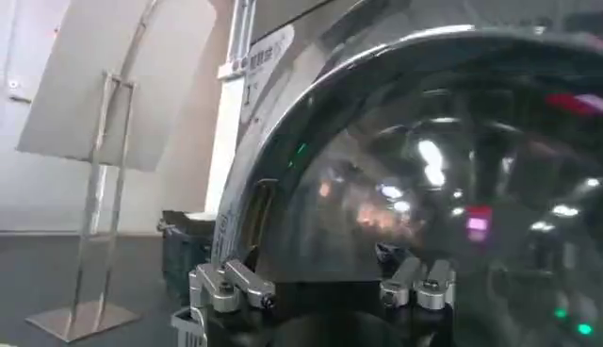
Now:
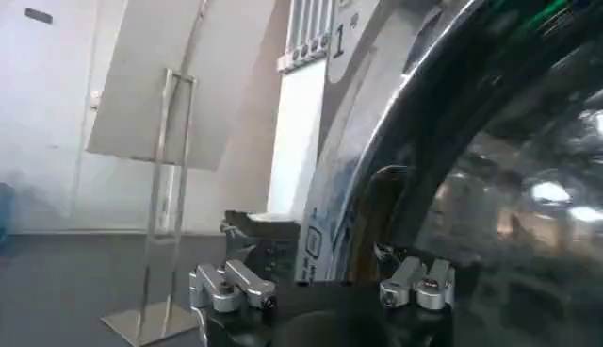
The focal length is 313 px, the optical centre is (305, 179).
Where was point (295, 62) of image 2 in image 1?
[235, 72]
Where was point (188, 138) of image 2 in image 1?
[127, 139]
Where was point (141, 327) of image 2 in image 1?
[73, 324]
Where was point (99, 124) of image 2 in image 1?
[31, 123]
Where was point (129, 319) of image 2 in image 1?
[59, 317]
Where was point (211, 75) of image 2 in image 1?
[152, 81]
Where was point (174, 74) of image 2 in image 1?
[114, 79]
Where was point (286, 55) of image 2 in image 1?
[227, 63]
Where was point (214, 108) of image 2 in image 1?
[154, 112]
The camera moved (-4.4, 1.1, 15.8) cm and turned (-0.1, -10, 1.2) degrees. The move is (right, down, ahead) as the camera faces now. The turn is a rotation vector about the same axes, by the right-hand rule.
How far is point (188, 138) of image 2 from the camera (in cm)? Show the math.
Match in image 1: (127, 139)
Lens distortion: small
Corrected for the turn = (127, 139) rotated by (0.1, 10, -1.2) degrees = (193, 144)
Disparity in y = 144 - 138 = 6 px, too small to triangulate
Depth ≈ 130.3 cm
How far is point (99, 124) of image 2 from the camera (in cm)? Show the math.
Match in image 1: (31, 123)
Lens distortion: small
Corrected for the turn = (31, 123) rotated by (0.1, 10, -1.2) degrees = (114, 134)
Disparity in x = 114 - 99 = 15 px
Pixels from centre = 114 - 305 = -191 px
Depth = (focal length · move right - pixels from centre · move ahead) / disparity = (313 · (-4.4) - (-191) · 15.8) / 15 = (-1377.2 - (-3017.8)) / 15 = 1640.6 / 15 = 109.4 cm
